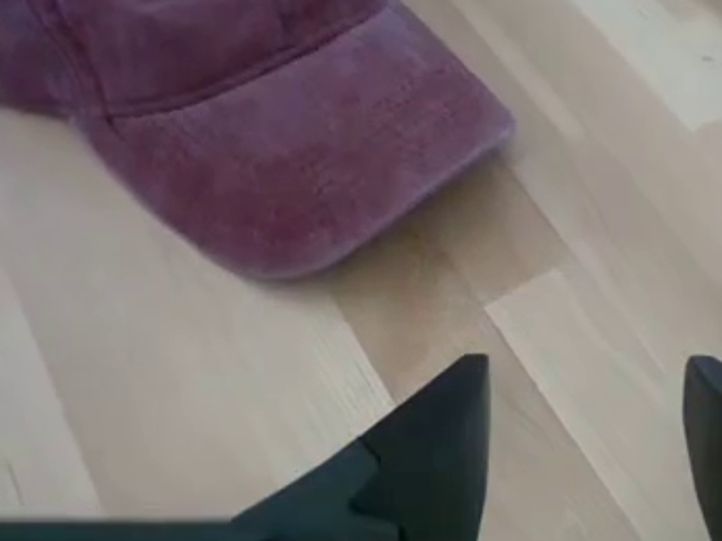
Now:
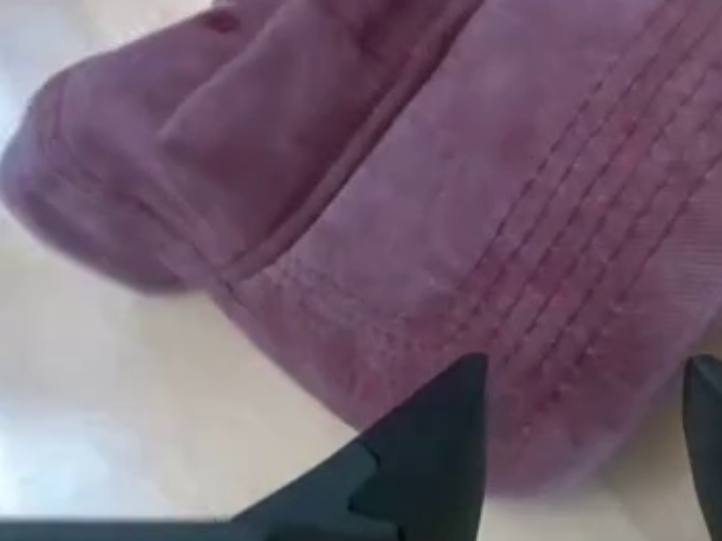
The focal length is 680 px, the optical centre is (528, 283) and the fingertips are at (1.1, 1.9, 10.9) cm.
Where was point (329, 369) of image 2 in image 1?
[177, 191]
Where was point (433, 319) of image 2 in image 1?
[273, 169]
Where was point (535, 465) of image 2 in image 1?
[307, 255]
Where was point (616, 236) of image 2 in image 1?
[380, 159]
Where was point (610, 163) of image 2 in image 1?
[391, 124]
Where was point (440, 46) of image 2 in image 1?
[321, 40]
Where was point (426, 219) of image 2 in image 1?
[288, 118]
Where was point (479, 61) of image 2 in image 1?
[338, 56]
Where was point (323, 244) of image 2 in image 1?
[213, 111]
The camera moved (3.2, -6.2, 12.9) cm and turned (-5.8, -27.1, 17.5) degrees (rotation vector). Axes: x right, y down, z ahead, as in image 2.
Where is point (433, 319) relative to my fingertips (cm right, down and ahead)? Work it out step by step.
In image 1: (273, 169)
Lens distortion: small
Without the rotation = (273, 169) rotated by (5.8, 27.1, -17.5) degrees = (569, 138)
Shift in y = 138 - 319 = -181 px
Pixels from centre = 138 - 283 = -145 px
Depth = (focal length * move down - pixels from centre * move ahead) / shift = (680 * (-6.2) - (-145) * 12.9) / (-181) = (-4216 - (-1870.5)) / (-181) = -2345.5 / (-181) = 13.0 cm
Right of the camera = (x - centre x) * depth / focal length = (433 - 528) * 13.0 / 680 = -1.8 cm
Down from the camera = (y - centre y) * depth / focal length = (319 - 283) * 13.0 / 680 = 0.7 cm
Offset = (right, down, depth) - fingertips = (-1.8, 0.7, 13.0) - (1.1, 1.9, 10.9) = (-2.9, -1.2, 2.1) cm
Between the fingers? no
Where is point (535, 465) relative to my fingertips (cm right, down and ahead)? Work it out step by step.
In image 1: (307, 255)
Lens distortion: small
Without the rotation = (307, 255) rotated by (5.8, 27.1, -17.5) degrees = (623, 205)
Shift in y = 205 - 465 = -260 px
Pixels from centre = 205 - 283 = -78 px
Depth = (focal length * move down - pixels from centre * move ahead) / shift = (680 * (-6.2) - (-78) * 12.9) / (-260) = (-4216 - (-1006.2)) / (-260) = -3209.8 / (-260) = 12.3 cm
Right of the camera = (x - centre x) * depth / focal length = (535 - 528) * 12.3 / 680 = 0.1 cm
Down from the camera = (y - centre y) * depth / focal length = (465 - 283) * 12.3 / 680 = 3.3 cm
Offset = (right, down, depth) - fingertips = (0.1, 3.3, 12.3) - (1.1, 1.9, 10.9) = (-1.0, 1.4, 1.4) cm
Between the fingers? no
